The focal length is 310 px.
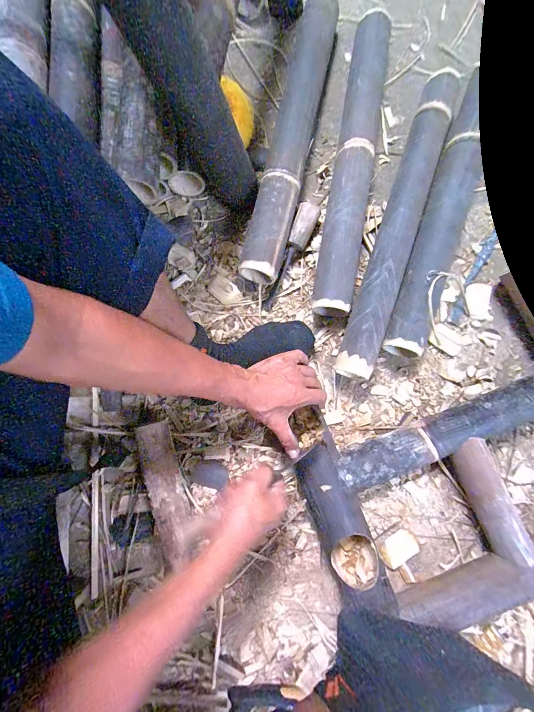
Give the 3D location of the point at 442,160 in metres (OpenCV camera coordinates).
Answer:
(0.309, -0.345, 0.539)

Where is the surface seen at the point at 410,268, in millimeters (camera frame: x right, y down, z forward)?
(245, -149, 521)

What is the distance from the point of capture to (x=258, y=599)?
515 mm

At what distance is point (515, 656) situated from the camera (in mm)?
481

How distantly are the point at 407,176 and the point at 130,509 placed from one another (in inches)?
30.03

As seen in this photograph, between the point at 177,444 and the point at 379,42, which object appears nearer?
the point at 177,444

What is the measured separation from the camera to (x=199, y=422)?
0.556 metres

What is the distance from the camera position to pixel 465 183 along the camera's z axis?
0.538 metres

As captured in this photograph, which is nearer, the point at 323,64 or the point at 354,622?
the point at 354,622

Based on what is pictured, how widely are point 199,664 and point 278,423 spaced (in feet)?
1.392

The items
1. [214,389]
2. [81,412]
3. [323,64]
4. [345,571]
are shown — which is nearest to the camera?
[214,389]

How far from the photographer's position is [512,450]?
53.1 centimetres

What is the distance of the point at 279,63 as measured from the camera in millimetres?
616

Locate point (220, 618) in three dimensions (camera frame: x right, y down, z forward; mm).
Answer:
(-78, 437, 510)

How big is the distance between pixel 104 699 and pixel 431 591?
44.9 centimetres

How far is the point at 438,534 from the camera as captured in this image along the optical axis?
52.0 cm

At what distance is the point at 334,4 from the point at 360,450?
2.829 ft

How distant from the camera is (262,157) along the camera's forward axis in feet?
2.095

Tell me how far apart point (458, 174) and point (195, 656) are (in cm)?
92.7

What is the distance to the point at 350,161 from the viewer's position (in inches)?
21.07

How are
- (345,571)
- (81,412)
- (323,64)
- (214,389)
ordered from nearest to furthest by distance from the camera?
(214,389), (345,571), (81,412), (323,64)

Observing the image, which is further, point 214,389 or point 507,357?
point 507,357

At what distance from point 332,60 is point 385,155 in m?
0.228
